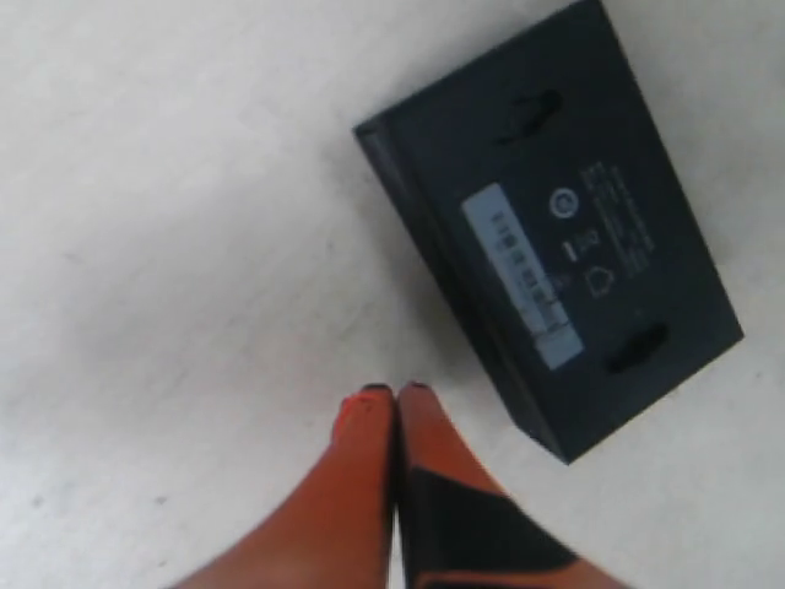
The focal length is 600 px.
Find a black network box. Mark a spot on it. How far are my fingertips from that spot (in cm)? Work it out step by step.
Where the fingertips would meet: at (399, 428), depth ≈ 12.0 cm
Black network box: at (528, 174), depth ≈ 11.3 cm
Ahead = object depth − fingertip depth = 11.3 − 12.0 = -0.7 cm
Right of the fingertips ≈ 2.4 cm
Down from the fingertips ≈ -4.9 cm
Total distance = √(ahead² + right² + down²) = √((-0.7)² + 2.4² + (-4.9)²) = 5.5 cm
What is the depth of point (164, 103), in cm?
11.7
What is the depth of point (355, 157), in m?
0.129
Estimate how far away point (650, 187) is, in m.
0.122
